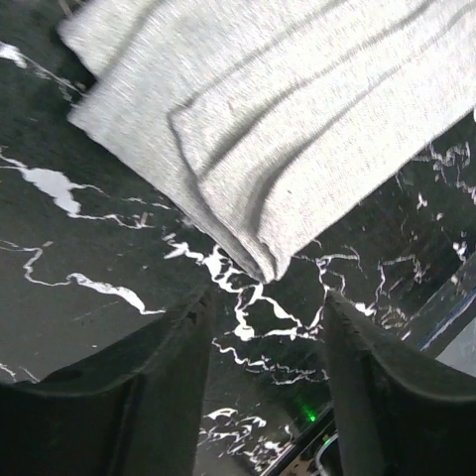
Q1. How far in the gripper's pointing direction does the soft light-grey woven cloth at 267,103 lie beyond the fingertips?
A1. 9.0 cm.

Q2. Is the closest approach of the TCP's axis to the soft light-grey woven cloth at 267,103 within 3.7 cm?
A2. Yep.

